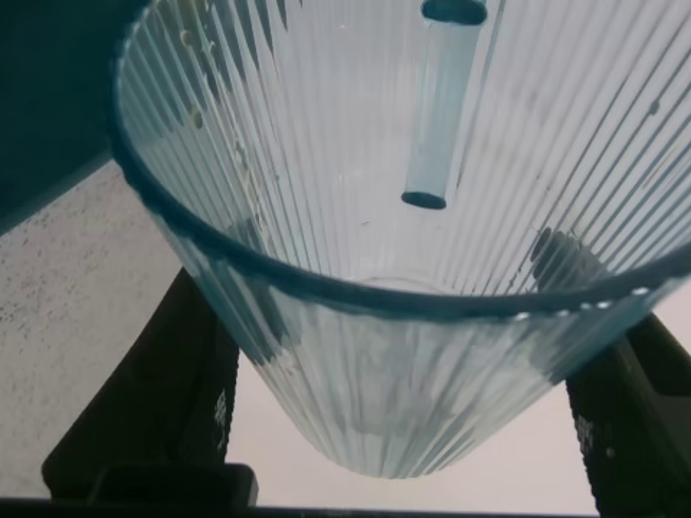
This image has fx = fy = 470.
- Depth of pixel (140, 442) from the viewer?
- 7.0 centimetres
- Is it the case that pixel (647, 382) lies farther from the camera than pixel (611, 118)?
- no
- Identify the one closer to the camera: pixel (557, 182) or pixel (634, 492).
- pixel (634, 492)
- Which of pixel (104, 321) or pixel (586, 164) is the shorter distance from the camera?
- pixel (586, 164)
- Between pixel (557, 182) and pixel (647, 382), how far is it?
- 6.1 centimetres
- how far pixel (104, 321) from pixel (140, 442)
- 36.9 centimetres
